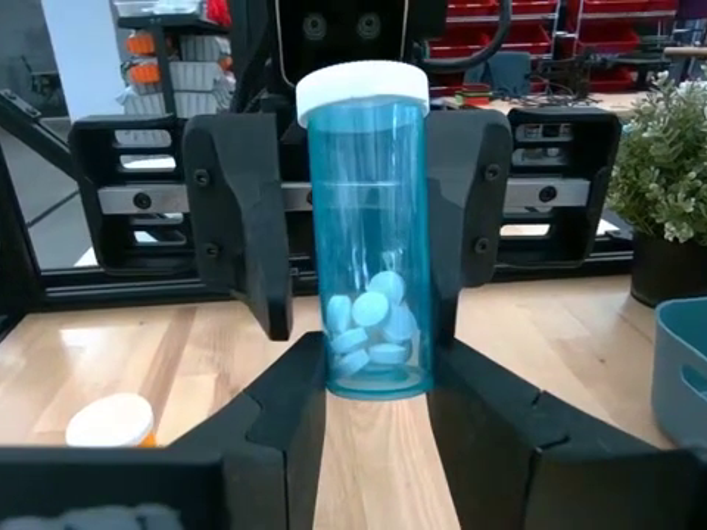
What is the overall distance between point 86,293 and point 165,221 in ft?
1.255

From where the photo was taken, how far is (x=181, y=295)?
49.8 centimetres

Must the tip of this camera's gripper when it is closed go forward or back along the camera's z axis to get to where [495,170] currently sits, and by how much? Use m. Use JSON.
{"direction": "forward", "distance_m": 0.041}

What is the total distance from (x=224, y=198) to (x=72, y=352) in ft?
1.203

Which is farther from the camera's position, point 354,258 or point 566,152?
point 566,152

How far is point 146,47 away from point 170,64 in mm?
135

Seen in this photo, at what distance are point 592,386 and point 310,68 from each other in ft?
1.100

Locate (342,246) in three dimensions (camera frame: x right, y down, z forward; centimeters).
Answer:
(-0.2, -0.4, 9.4)

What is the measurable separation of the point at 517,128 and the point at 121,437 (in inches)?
9.43

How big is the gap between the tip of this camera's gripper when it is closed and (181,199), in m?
0.092

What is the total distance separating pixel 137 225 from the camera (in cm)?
17.3

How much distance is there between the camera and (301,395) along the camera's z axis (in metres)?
0.072

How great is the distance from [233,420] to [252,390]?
0.034 ft

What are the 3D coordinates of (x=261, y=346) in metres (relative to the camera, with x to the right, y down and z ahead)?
(-0.085, 0.075, 0.431)

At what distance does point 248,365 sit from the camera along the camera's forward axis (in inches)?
15.92

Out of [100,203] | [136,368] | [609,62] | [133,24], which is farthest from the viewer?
[609,62]

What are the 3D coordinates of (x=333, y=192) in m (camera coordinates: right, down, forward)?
(-0.004, -0.014, 0.094)

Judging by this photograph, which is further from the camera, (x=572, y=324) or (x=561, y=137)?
(x=572, y=324)

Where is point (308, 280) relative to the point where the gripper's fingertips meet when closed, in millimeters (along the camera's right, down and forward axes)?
(-53, -2, 401)

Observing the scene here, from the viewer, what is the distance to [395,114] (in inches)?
3.60

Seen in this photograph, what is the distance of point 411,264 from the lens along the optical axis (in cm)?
9.4

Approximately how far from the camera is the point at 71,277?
0.512m

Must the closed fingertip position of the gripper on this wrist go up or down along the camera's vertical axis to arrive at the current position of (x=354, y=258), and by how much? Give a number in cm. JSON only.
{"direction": "up", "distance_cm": 2.0}

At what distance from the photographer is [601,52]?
3856 millimetres

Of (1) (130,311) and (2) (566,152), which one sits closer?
(2) (566,152)

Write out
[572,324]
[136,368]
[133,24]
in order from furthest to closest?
1. [133,24]
2. [572,324]
3. [136,368]

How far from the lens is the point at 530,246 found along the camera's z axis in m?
0.188
